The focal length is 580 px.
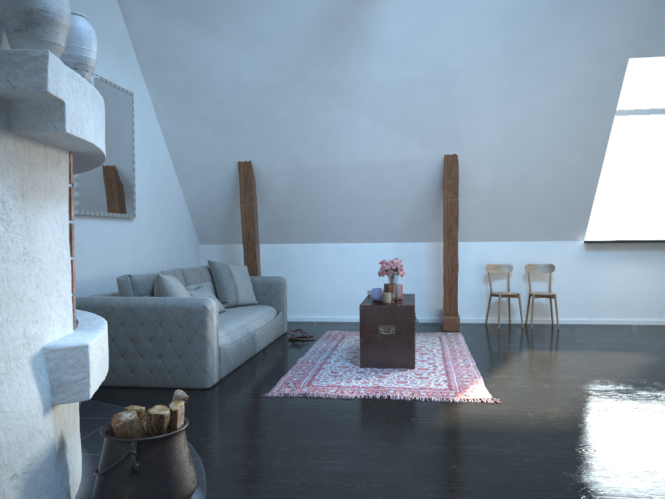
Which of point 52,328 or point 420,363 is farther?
point 420,363

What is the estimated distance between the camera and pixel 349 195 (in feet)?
21.2

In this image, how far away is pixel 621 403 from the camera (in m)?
3.46

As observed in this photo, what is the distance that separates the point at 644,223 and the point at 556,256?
16964mm

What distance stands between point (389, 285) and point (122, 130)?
9.21 feet

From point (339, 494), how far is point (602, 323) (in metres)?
5.23

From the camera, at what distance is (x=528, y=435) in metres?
2.94

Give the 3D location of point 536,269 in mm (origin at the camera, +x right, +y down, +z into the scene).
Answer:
(2307, 224, 6527)

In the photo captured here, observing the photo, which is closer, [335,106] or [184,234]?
[335,106]

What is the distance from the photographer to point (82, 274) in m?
4.67

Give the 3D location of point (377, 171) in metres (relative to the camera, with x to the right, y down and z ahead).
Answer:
(0.49, -0.84, 6.21)

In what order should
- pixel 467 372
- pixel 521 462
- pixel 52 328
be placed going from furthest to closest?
pixel 467 372
pixel 521 462
pixel 52 328

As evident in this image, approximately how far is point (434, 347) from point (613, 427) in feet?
7.59

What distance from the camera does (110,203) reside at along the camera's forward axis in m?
5.05

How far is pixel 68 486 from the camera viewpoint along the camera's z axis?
85.9 inches

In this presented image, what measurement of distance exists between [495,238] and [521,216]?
414mm

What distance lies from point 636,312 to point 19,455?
21.1 feet

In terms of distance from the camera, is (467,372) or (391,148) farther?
(391,148)

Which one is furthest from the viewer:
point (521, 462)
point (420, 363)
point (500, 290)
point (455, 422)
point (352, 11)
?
point (500, 290)

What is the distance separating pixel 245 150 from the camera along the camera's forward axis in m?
6.20

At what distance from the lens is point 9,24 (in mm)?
1769

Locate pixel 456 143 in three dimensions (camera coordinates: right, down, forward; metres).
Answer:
(1.27, -1.08, 5.89)

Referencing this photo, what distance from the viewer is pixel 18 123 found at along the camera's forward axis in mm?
1851
